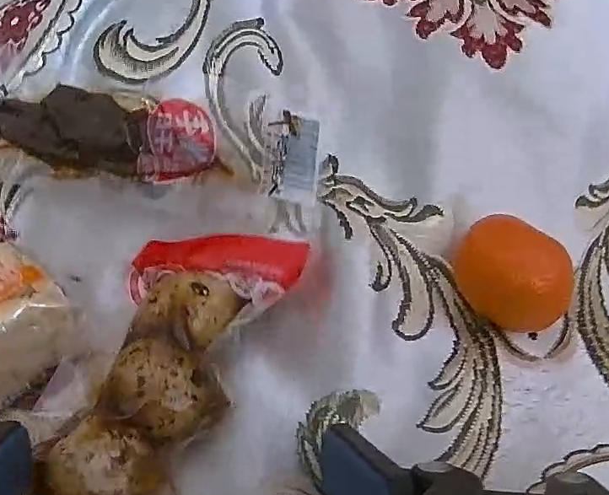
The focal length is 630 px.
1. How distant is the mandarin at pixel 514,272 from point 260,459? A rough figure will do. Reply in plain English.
~9 cm
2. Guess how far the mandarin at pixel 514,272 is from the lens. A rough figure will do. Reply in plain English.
Estimated at 17 cm.
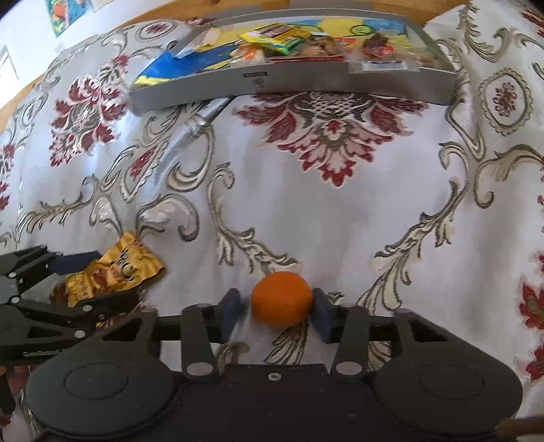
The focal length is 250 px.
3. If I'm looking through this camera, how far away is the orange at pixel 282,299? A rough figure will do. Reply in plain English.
12 cm.
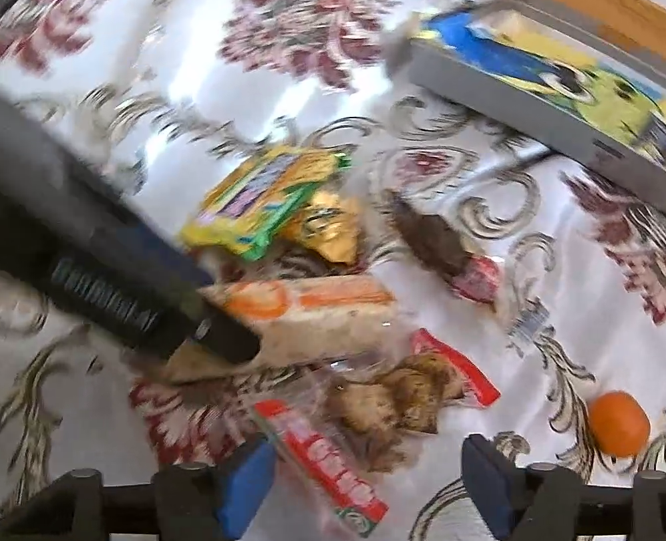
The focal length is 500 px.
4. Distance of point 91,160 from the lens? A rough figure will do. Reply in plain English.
Somewhere near 31 cm.
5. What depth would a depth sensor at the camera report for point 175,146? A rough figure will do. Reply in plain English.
Roughly 31 cm.
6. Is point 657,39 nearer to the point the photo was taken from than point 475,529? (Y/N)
N.
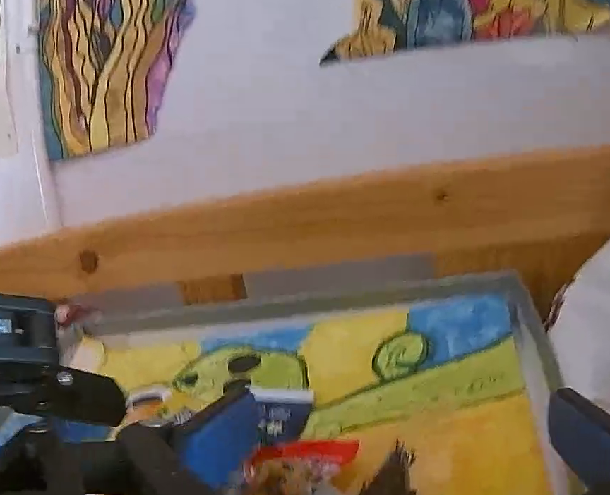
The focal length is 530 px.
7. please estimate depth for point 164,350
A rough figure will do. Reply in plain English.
The depth is 39 cm.
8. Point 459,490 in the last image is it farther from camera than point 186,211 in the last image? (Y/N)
N.
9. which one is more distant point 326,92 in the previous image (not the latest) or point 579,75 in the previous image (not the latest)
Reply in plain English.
Point 579,75 in the previous image (not the latest) is further.
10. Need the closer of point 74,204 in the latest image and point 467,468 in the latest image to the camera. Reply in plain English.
That would be point 467,468 in the latest image.
